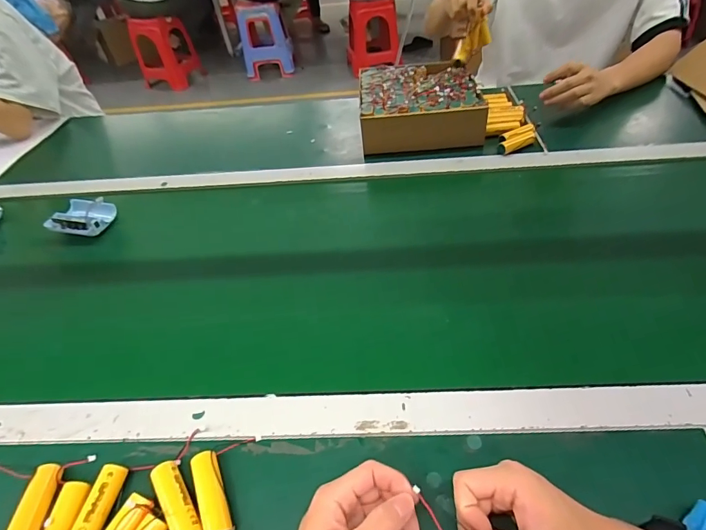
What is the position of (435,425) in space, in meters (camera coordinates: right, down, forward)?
(0.081, 0.155, 0.384)

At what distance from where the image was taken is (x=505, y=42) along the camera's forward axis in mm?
989

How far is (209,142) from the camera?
1.00m

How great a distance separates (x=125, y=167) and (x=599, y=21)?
1.25 metres

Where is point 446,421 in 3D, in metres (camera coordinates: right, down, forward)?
(0.092, 0.152, 0.385)

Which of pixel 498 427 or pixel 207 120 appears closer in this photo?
pixel 498 427

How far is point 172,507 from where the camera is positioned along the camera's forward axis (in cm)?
34.7

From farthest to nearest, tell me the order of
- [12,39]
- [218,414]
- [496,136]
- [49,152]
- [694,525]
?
[49,152]
[12,39]
[496,136]
[218,414]
[694,525]

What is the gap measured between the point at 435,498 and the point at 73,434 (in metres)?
0.36

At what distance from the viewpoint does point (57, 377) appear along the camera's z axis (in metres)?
0.66

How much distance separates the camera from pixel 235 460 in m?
0.39

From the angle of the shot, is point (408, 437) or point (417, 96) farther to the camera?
point (417, 96)

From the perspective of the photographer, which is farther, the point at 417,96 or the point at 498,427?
the point at 417,96

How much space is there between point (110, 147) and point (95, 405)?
0.90 meters

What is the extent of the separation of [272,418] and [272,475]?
5.5cm

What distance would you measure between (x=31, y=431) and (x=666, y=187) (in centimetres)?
123.6

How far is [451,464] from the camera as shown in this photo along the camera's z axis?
36.1cm

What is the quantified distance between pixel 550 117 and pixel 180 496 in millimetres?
888

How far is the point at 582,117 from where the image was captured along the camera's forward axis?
81.1cm

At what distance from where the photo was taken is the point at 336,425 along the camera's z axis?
1.298 feet

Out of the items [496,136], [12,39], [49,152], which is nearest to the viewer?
[496,136]

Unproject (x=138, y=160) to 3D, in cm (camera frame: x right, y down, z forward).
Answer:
(-57.6, -28.3, 112.5)

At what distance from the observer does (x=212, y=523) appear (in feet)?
1.10
